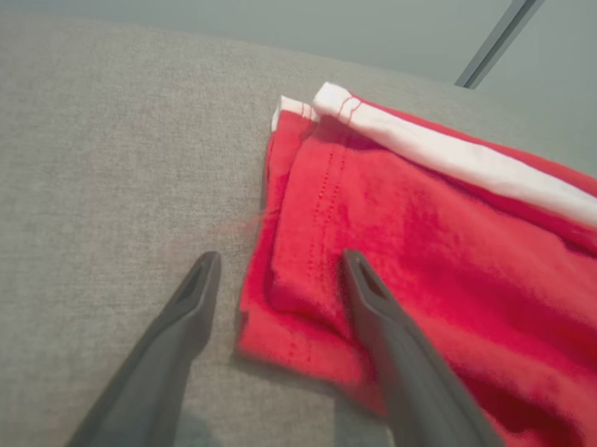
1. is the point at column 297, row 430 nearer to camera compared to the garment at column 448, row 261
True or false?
True.
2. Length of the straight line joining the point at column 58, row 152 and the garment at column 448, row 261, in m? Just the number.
0.144
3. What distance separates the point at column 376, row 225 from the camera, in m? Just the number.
0.109
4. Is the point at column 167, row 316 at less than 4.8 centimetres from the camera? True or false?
False.
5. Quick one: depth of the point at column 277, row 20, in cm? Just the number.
45.0
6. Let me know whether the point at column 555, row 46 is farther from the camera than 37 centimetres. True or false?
True.
